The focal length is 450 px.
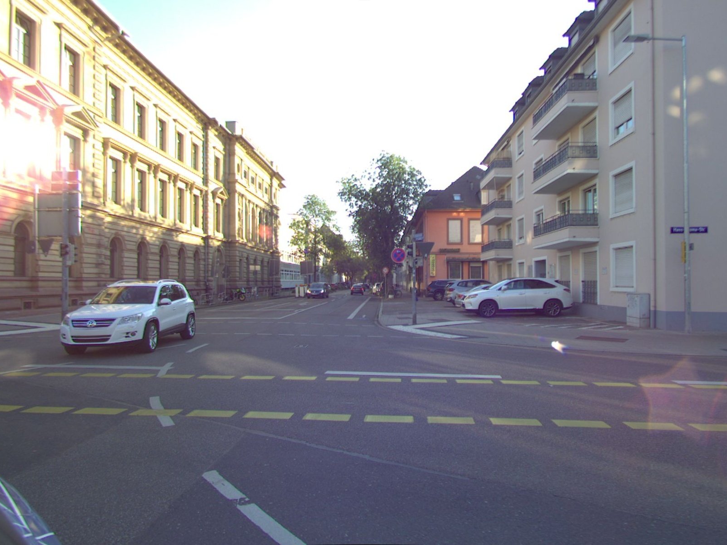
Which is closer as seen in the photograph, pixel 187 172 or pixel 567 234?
pixel 567 234

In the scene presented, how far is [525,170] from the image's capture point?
89.6 ft

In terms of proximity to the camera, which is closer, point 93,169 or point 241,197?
point 93,169

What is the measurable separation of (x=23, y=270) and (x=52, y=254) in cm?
141

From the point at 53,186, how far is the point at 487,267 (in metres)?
29.2

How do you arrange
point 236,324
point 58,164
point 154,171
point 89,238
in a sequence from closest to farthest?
point 236,324
point 58,164
point 89,238
point 154,171

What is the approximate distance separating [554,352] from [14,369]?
35.9ft

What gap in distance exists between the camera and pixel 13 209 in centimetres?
2012

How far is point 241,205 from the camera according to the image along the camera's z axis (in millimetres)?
49498

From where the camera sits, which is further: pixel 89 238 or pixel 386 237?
pixel 386 237

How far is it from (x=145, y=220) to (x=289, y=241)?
37.6m

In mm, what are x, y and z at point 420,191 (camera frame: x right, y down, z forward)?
(4924, -6848, 39373)

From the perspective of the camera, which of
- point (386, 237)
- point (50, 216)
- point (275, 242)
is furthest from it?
point (275, 242)

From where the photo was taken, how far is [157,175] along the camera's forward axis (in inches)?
1324

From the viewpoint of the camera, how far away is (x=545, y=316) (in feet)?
62.6

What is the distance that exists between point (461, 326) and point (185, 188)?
3012cm

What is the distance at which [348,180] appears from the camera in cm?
4221

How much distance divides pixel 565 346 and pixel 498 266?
23442 mm

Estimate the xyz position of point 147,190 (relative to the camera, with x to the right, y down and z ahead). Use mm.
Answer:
(-15273, -5638, 32274)

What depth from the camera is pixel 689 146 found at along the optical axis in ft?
44.0

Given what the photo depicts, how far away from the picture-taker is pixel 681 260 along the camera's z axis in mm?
13504

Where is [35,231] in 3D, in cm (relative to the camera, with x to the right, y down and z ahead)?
(-1546, -188, 2150)

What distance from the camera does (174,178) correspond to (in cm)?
3634
